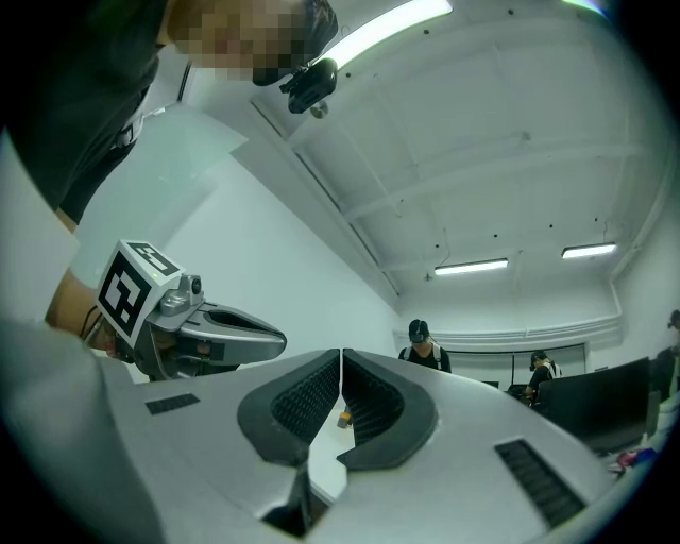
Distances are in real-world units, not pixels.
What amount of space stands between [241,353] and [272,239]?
5.376 feet

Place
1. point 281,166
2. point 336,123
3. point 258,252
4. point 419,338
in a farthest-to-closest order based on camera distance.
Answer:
point 281,166 > point 336,123 > point 258,252 > point 419,338

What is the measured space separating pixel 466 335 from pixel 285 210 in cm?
376.6

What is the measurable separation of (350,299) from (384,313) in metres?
1.18

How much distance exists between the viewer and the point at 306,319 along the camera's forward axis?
5.701 ft

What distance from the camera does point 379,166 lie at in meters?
2.03

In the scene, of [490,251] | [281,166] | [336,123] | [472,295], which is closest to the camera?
[336,123]

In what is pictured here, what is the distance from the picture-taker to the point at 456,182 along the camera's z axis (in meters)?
1.65

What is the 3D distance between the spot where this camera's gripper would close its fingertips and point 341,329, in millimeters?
2184

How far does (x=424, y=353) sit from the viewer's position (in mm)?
1251

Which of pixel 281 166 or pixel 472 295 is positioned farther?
pixel 472 295

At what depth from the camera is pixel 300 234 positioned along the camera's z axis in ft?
6.16

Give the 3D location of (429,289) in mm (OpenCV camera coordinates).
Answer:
(2242, 478, 3786)

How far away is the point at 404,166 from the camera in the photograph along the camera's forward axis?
6.283ft

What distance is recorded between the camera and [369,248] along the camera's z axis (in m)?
3.31

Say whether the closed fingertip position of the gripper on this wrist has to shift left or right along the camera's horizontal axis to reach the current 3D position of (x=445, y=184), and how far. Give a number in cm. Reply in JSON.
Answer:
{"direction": "right", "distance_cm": 136.6}

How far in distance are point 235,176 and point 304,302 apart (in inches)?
60.60

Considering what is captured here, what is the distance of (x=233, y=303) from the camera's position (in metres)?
1.17

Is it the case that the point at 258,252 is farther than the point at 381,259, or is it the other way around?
the point at 381,259

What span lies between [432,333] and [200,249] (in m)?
3.94

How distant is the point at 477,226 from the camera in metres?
2.15

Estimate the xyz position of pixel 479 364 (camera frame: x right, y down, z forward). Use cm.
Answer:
(295.6, 202.6, 250.5)

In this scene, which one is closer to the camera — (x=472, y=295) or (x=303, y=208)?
(x=303, y=208)

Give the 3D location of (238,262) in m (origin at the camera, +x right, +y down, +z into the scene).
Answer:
(-0.915, -0.070, 1.270)

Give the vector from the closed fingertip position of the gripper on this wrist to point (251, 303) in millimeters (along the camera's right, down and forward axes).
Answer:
(-803, 236, 1194)

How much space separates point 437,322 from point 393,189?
9.827 ft

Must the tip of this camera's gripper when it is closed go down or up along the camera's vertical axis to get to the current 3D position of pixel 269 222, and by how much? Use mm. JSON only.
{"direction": "up", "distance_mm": 565}
